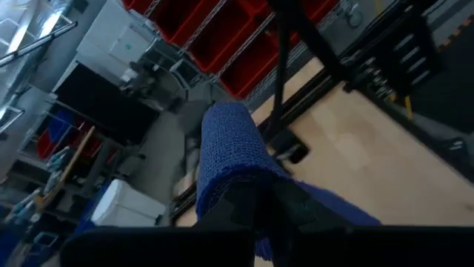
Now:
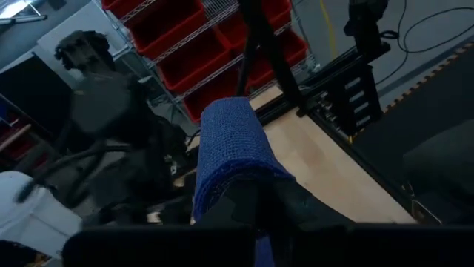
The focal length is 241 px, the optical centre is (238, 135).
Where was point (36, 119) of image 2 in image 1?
[98, 120]
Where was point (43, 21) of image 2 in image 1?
[75, 28]
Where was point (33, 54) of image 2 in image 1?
[77, 62]
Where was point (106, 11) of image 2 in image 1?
[129, 11]
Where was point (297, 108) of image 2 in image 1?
[343, 82]
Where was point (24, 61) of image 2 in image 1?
[72, 71]
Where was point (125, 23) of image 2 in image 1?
[149, 17]
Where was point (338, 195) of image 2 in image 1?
[402, 178]
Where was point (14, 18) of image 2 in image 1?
[53, 33]
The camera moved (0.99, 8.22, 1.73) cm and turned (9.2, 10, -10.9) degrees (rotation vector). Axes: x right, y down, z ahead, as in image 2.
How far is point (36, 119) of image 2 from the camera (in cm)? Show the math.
Match in image 1: (98, 120)
Lens distortion: small
Corrected for the turn = (98, 120) rotated by (-9.2, -10, 10.9) degrees = (39, 125)
Disparity in y = 125 - 119 = 6 px, too small to triangulate
Depth ~ 373.9 cm
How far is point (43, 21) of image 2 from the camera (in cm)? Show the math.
Match in image 1: (75, 28)
Lens distortion: small
Corrected for the turn = (75, 28) rotated by (-9.2, -10, 10.9) degrees = (43, 27)
Disparity in y = 27 - 21 = 6 px, too small to triangulate
Depth ~ 410.9 cm
